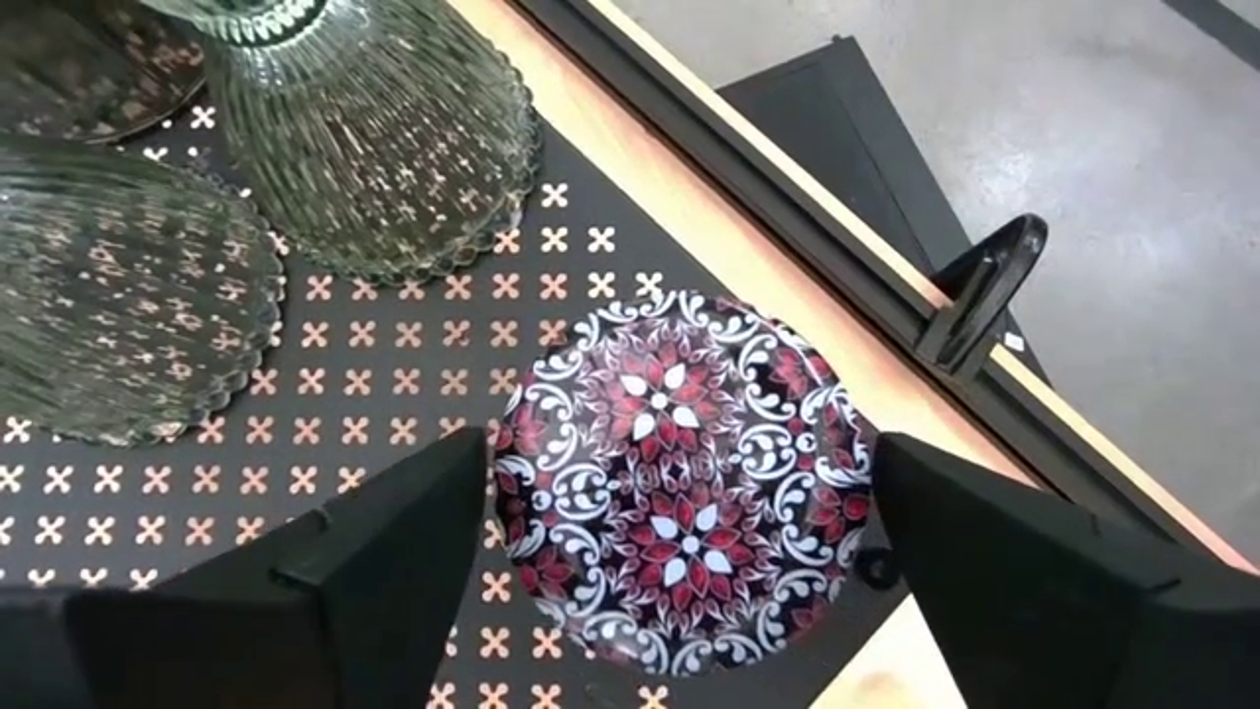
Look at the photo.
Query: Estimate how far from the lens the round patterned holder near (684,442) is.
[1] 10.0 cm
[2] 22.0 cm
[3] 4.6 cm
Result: 1
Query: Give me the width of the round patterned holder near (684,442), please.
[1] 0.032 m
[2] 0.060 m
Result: 2
